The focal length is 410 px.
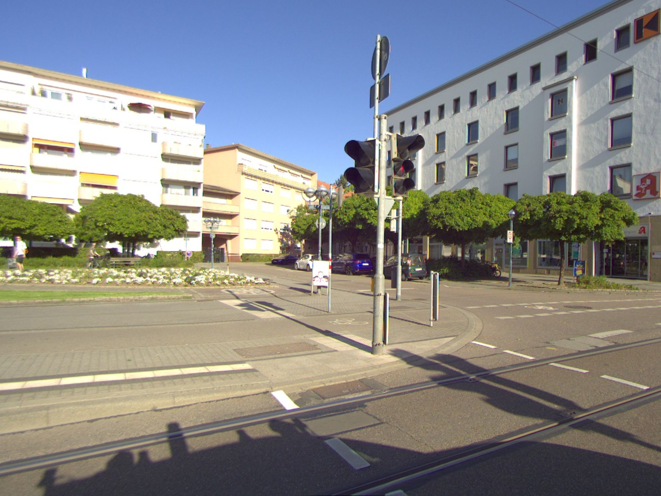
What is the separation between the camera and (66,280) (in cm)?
1633

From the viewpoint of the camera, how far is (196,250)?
159ft

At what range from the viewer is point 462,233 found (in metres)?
26.4

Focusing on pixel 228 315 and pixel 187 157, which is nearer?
pixel 228 315

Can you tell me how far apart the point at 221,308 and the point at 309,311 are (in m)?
2.34

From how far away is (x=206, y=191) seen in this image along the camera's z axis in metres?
55.4

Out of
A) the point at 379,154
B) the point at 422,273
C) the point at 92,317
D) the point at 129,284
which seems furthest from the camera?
the point at 422,273

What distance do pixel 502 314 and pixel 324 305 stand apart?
15.6ft

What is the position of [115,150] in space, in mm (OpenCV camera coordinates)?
(-23081, -10081, 45060)

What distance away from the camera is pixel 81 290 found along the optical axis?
1368 centimetres

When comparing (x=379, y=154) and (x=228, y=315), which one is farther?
(x=228, y=315)

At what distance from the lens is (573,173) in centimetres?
2867

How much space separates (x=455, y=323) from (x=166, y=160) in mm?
45630

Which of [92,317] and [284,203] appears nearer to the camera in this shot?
[92,317]

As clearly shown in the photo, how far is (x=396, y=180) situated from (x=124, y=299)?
9.83 metres

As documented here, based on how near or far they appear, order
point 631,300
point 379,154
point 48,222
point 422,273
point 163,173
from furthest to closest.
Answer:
point 163,173 → point 48,222 → point 422,273 → point 631,300 → point 379,154

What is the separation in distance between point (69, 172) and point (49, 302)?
3805 cm

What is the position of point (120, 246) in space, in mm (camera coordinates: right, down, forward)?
(-22868, -158, 45404)

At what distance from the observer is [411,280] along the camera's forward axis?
23.9 meters

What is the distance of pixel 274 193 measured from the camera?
6456 centimetres

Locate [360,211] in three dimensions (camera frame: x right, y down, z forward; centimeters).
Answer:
(221, -258, 2981)

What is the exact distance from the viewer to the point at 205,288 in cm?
1509

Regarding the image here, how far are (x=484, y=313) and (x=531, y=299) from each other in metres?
4.02
